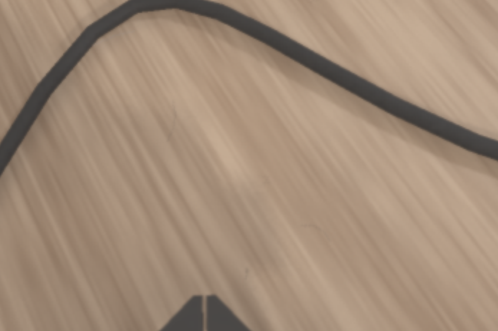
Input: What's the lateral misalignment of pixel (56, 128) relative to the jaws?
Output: 4.6 centimeters left
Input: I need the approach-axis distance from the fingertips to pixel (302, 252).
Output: around 1.8 centimeters
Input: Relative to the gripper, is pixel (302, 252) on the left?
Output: nope
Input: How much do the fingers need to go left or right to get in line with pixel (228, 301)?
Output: 0.7 centimeters right
